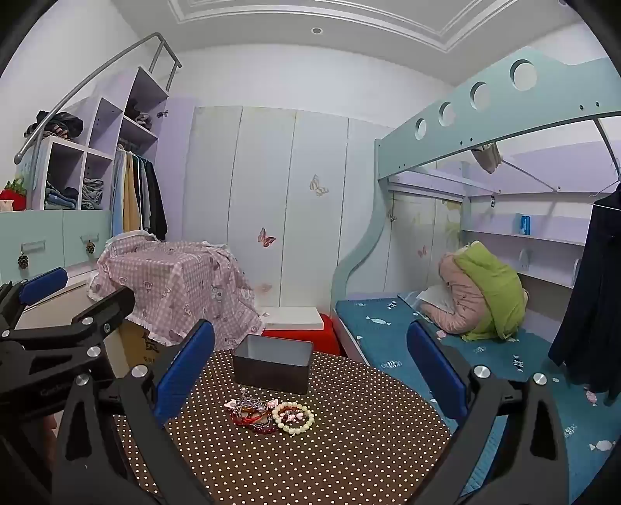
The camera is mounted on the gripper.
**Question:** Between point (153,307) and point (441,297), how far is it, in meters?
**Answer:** Roughly 1.61 m in a straight line.

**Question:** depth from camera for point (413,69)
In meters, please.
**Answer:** Maybe 1.63 m.

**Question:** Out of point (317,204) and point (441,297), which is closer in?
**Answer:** point (441,297)

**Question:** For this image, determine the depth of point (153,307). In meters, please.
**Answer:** About 0.85 m from the camera.

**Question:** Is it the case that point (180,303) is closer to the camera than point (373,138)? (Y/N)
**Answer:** Y

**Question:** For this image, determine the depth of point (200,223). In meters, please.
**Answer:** Somewhere near 1.56 m.

